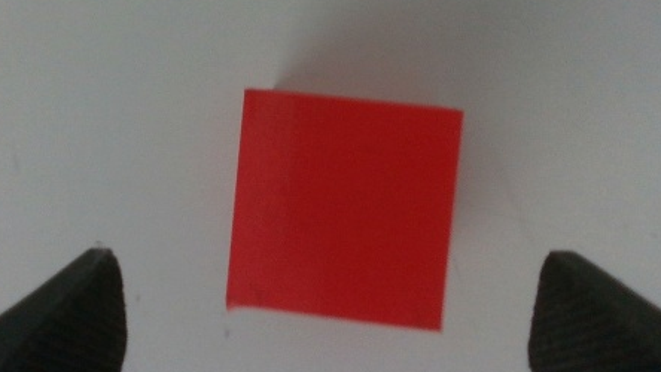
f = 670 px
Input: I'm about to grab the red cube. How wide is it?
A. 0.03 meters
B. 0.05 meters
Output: B. 0.05 meters
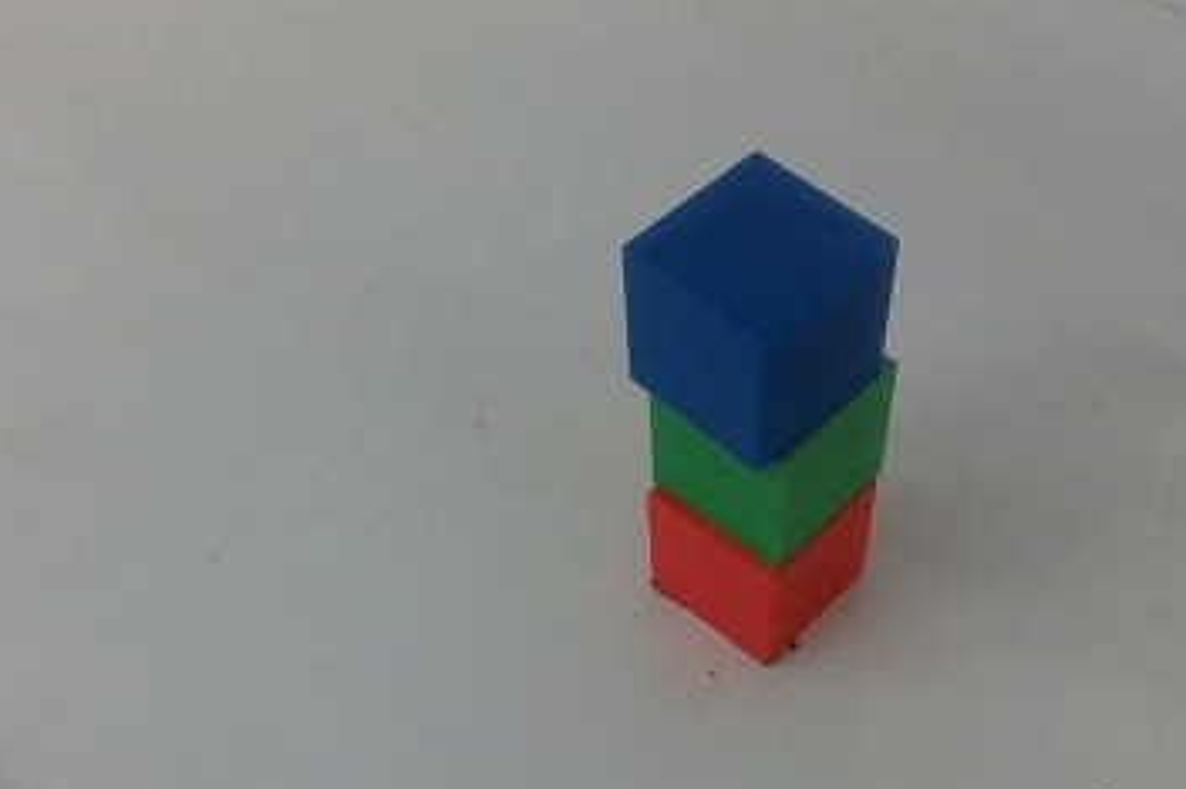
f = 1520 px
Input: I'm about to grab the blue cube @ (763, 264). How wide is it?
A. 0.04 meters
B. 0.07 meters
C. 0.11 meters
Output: B. 0.07 meters
